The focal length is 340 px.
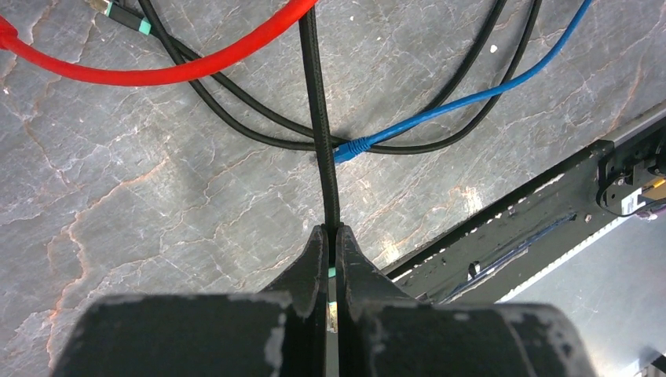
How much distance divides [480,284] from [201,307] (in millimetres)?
409

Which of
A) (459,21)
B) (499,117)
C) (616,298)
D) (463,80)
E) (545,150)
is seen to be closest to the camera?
(459,21)

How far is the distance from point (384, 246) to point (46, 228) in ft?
0.858

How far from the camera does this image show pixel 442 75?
29.0 centimetres

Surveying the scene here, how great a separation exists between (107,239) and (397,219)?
235 mm

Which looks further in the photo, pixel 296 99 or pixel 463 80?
pixel 463 80

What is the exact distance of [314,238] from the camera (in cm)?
12.2

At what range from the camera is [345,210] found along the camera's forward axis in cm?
30.0

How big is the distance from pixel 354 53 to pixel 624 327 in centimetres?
63.8

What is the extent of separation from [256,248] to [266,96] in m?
0.122

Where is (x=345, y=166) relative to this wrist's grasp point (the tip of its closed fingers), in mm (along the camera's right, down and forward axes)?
(7, -38, 137)

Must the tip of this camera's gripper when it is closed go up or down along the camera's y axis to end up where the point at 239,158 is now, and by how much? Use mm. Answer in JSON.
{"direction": "up", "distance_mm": 42}

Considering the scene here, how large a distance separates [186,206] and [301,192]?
0.087 metres

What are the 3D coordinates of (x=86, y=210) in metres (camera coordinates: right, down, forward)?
(-0.171, 0.014, 0.229)

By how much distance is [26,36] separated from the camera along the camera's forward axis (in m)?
0.191

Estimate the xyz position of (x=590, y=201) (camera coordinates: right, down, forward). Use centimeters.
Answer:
(30.8, 1.4, 41.2)

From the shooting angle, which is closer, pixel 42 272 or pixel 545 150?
pixel 42 272

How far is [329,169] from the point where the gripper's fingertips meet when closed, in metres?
0.035

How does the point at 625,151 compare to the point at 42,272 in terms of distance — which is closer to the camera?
the point at 42,272

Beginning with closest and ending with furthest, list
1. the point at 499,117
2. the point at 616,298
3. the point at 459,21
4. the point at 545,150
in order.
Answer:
1. the point at 459,21
2. the point at 499,117
3. the point at 545,150
4. the point at 616,298

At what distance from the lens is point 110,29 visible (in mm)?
202

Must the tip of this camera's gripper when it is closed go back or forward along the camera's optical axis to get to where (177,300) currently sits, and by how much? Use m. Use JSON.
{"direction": "back", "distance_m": 0.116}

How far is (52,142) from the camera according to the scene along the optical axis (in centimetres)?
21.0

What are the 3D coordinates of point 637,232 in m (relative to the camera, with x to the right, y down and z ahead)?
(0.418, 0.059, 0.472)

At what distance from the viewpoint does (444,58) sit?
285 mm

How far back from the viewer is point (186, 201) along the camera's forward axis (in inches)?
9.85

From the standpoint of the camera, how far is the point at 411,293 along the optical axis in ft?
1.174
